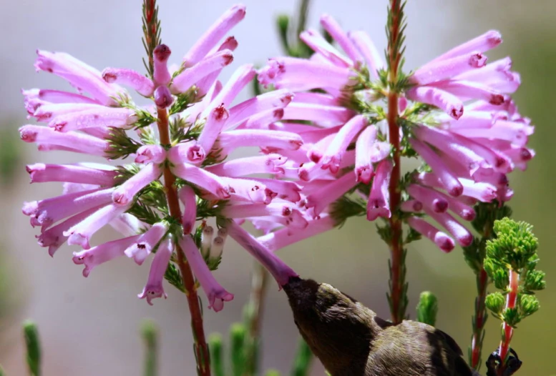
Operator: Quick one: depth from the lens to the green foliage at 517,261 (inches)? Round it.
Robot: 11
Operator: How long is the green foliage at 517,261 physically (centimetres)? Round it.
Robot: 3
